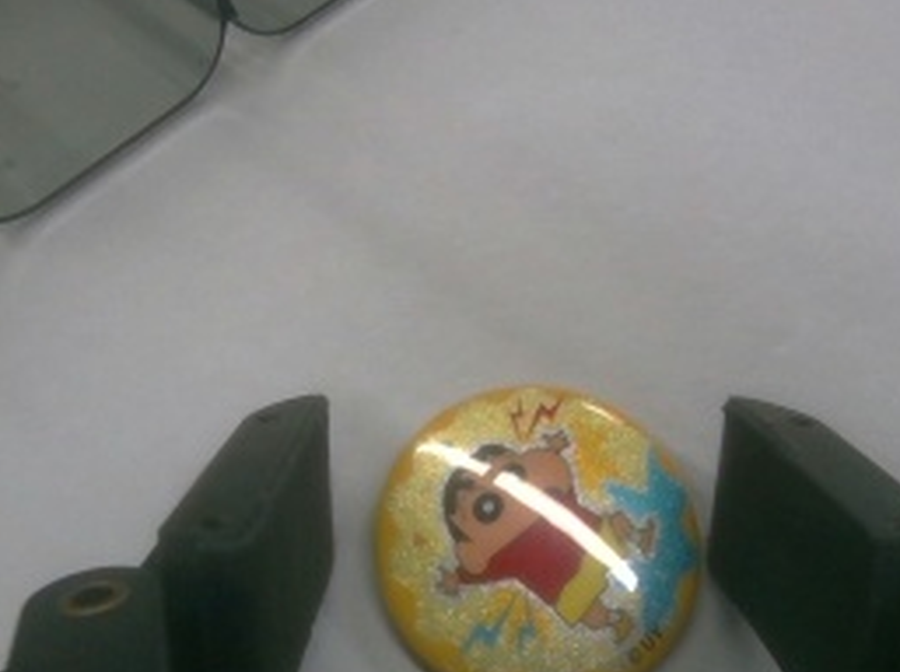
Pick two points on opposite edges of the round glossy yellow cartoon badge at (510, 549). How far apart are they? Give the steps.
Real size ~ 4.4 cm
Endpoints: (379, 549), (698, 549)
Size in pixels = 698 - 379 = 319 px
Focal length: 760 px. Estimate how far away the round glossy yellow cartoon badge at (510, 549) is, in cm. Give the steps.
Distance = focal length * real size / size in pixels = 760 * 4.4 / 319 = 10.5 cm
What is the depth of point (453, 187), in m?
0.136
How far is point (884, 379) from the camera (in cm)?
12.1
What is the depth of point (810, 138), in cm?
14.2
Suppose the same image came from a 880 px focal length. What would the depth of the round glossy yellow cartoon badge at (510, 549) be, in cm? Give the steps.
Distance = focal length * real size / size in pixels = 880 * 4.4 / 319 = 12.1 cm
